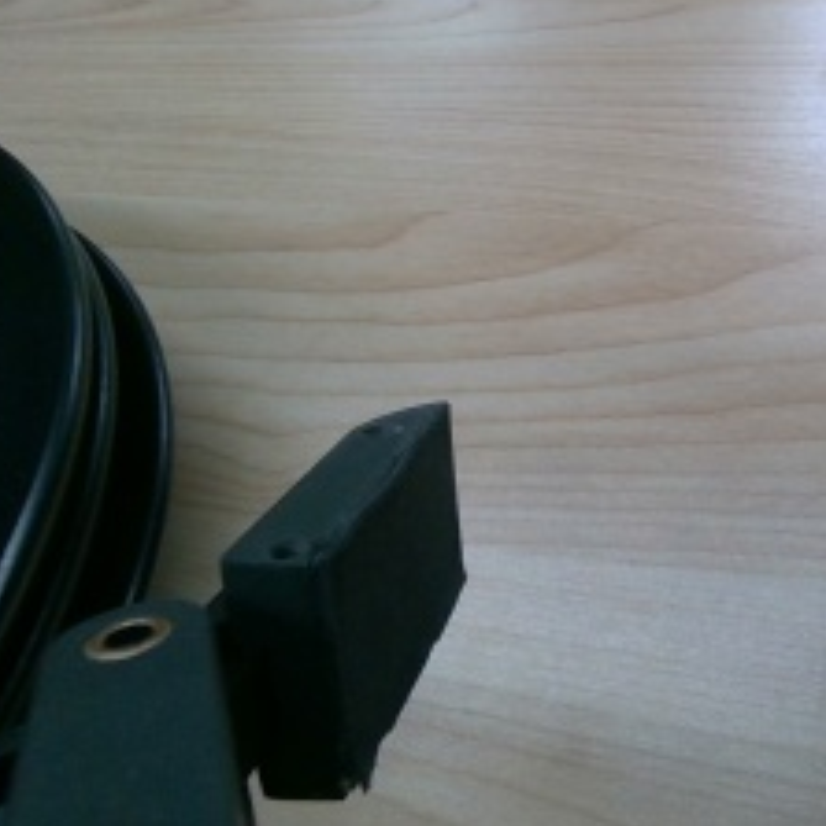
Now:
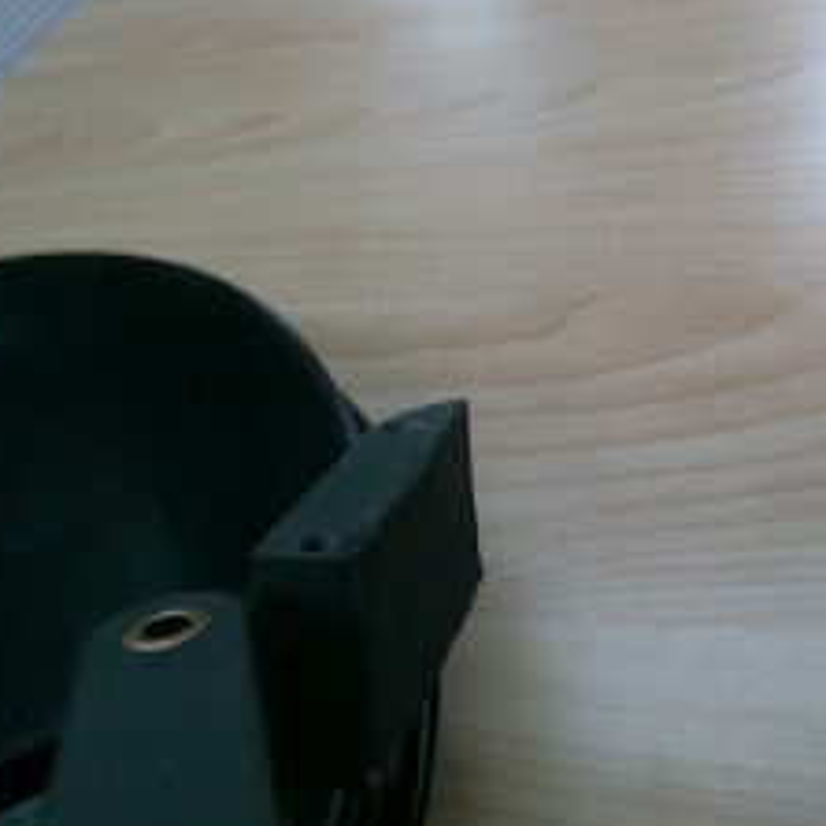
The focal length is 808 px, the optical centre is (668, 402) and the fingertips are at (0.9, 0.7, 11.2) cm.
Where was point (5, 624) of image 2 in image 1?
out of view
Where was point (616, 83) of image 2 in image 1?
[502, 2]
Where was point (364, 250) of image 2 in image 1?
[209, 145]
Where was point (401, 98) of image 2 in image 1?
out of view
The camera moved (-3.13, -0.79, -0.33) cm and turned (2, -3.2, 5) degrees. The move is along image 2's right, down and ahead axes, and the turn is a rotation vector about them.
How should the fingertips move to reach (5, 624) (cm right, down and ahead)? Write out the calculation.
In image 1: out of view, so can't triangulate
Estimated depth ≈ 16.1 cm
Right of the camera ≈ -13.4 cm
Down from the camera ≈ 4.5 cm
Offset = (right, down, depth) − fingertips = (-13.4, 4.5, 16.1) − (0.9, 0.7, 11.2) = (-14.3, 3.8, 4.9) cm
Would closing now pinch that exact spot? no
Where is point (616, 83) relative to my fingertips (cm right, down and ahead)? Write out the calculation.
In image 1: (502, 2)
Lens distortion: small
With the camera's turn undone = (502, 2) rotated by (-2, 3.2, -5) degrees = (519, 54)
Disparity in x = 519 − 616 = -97 px
Pixels from centre = 519 − 668 = -149 px
Depth = (focal length × move right − pixels from centre × move ahead) / disparity = (808 × (-3.13) − (-149) × (-0.33)) / (-97) = (-2529.04 − 49.17) / (-97) = -2578.21 / (-97) = 26.6 cm
Right of the camera = (x − centre x) × depth / focal length = (616 − 668) × 26.6 / 808 = -1.7 cm
Down from the camera = (y − centre y) × depth / focal length = (83 − 402) × 26.6 / 808 = -10.5 cm
Offset = (right, down, depth) − fingertips = (-1.7, -10.5, 26.6) − (0.9, 0.7, 11.2) = (-2.6, -11.2, 15.4) cm
Would closing now pinch that exact spot? no
